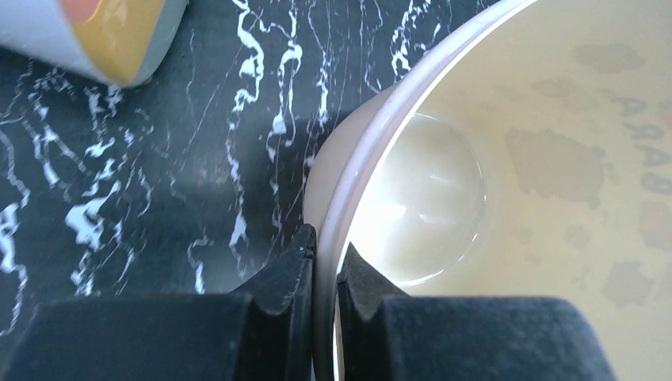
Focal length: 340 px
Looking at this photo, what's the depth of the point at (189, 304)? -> 0.033 m
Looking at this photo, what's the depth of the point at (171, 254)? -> 0.308 m
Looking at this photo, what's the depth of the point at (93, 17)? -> 0.140 m
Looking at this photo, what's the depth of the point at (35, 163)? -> 0.272 m
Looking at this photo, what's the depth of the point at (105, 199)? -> 0.289 m
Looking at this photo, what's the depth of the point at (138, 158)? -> 0.298 m
